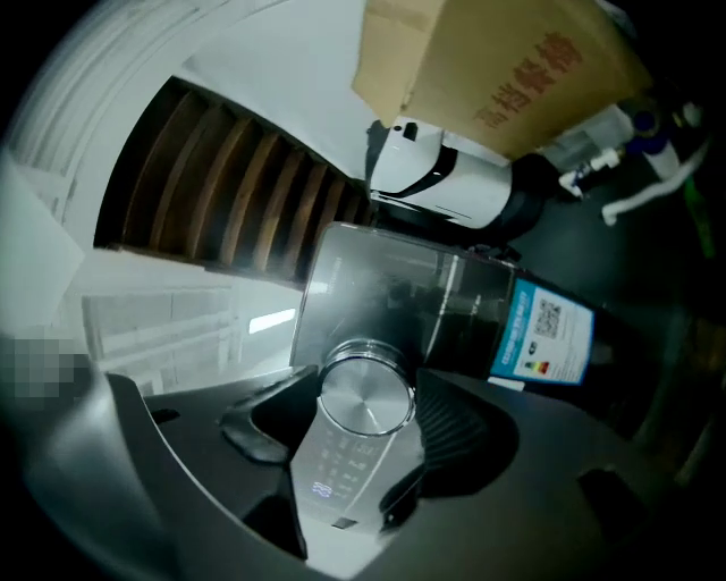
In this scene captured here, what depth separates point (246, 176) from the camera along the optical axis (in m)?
1.064

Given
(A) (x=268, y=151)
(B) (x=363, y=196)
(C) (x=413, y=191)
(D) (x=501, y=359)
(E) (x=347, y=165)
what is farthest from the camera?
(B) (x=363, y=196)

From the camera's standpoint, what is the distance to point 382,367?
0.317 ft

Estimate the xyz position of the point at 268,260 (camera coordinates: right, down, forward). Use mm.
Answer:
(-820, -233, 1337)

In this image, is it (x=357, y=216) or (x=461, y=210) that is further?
(x=357, y=216)

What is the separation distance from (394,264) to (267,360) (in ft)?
9.220

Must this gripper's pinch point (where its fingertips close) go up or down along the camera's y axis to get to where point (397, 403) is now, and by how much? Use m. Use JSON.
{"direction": "down", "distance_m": 0.019}

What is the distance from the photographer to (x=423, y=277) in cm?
10.2

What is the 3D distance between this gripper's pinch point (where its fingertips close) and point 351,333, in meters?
0.024

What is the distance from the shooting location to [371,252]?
0.353ft

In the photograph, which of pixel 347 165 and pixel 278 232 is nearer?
pixel 278 232

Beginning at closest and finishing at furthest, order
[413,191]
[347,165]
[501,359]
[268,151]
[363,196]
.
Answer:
[501,359], [413,191], [268,151], [347,165], [363,196]

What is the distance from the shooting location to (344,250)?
11.1cm

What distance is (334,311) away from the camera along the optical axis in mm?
112

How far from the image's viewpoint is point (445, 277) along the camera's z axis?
100mm

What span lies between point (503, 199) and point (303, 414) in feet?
3.790

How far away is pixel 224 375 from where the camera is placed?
160.1 cm

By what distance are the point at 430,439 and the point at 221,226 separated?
1.617 metres

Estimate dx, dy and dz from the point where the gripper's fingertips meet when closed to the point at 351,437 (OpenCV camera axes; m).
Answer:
(-0.003, 0.064, 0.002)

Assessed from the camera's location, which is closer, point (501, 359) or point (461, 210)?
point (501, 359)

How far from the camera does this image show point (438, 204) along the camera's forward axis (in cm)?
95.1

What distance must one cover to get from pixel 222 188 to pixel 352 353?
154.9cm

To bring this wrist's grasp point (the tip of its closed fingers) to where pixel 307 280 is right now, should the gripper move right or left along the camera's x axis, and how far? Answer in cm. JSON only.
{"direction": "left", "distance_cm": 3.3}

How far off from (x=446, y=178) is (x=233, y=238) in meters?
1.488

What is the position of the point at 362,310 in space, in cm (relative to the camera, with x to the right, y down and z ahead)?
(-0.1, 1.5, 10.8)

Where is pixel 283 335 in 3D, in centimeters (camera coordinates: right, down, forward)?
(-160.1, 93.7, 311.2)

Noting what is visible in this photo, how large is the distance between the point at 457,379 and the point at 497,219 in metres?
1.176
